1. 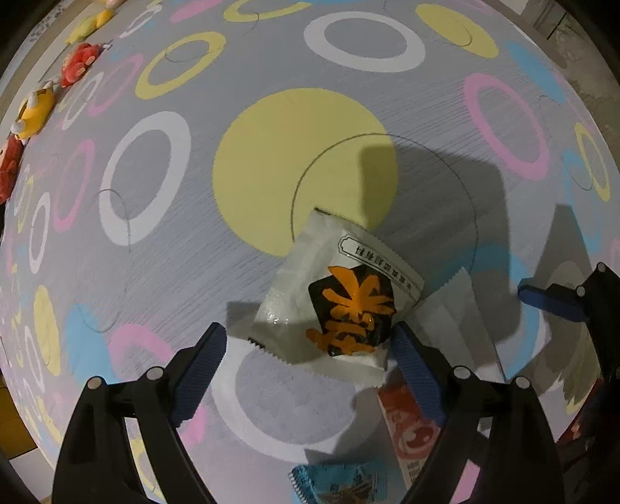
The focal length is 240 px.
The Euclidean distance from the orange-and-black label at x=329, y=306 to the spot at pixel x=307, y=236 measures 3.7 cm.
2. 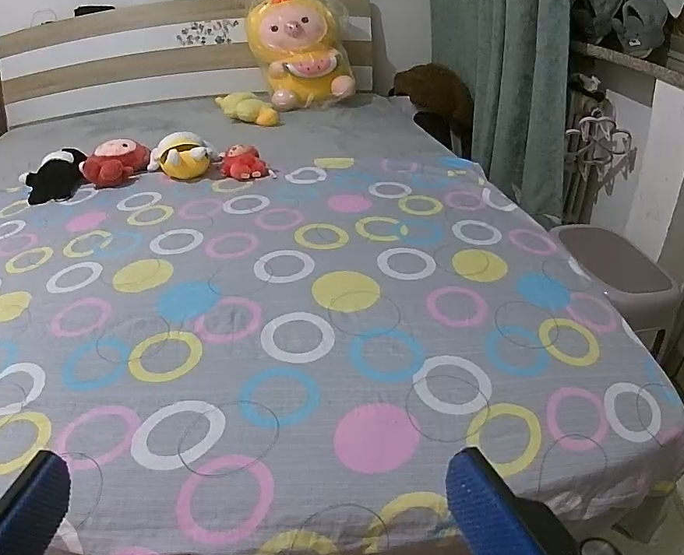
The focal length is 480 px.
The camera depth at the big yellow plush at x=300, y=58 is 175.3 cm.
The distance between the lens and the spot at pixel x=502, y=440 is 52.5 cm.
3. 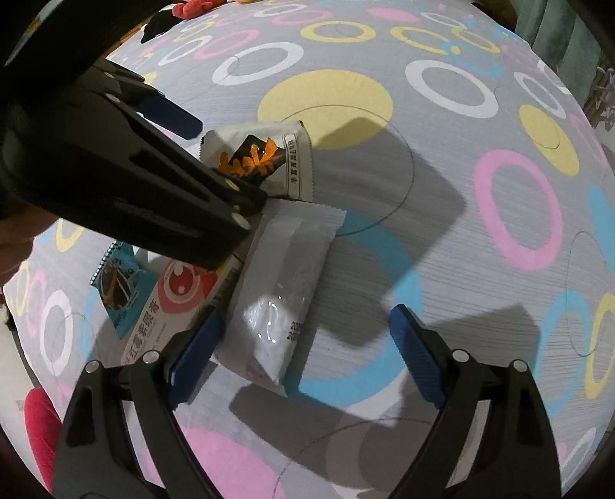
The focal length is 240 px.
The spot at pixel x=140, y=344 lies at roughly 10.0 cm from the camera.
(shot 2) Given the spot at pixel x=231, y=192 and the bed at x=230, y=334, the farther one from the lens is the spot at pixel x=231, y=192.
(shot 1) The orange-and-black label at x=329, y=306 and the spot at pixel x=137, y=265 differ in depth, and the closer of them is the orange-and-black label at x=329, y=306.
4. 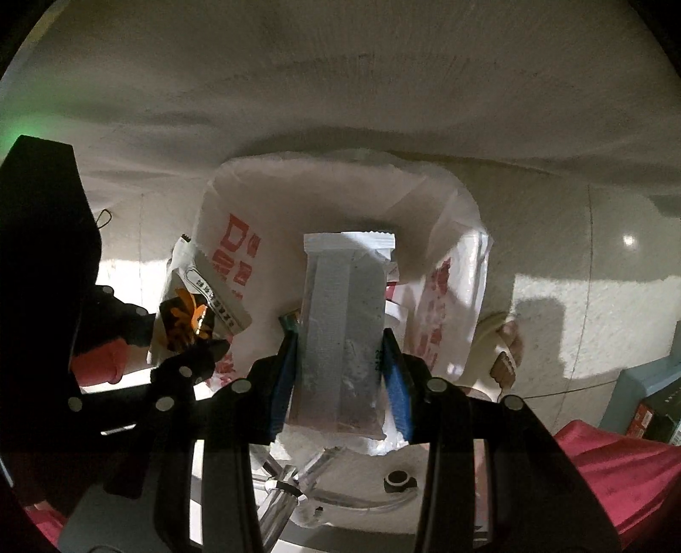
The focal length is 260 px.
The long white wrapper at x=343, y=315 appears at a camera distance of 11.8 cm.
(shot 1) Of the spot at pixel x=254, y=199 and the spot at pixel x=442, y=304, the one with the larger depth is the spot at pixel x=254, y=199.
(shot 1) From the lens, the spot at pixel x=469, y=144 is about 11.8 cm away.
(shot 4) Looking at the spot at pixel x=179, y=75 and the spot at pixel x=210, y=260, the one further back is the spot at pixel x=210, y=260.
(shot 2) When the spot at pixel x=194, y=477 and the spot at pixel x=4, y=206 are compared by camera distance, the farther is the spot at pixel x=4, y=206.
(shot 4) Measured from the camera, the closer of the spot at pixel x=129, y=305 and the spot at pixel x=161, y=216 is the spot at pixel x=129, y=305.
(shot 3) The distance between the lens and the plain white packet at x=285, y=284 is 11.3 cm.
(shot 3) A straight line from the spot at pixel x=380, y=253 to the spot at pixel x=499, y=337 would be 9.4 cm long.
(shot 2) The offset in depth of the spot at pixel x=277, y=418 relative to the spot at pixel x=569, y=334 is -15.9 cm.
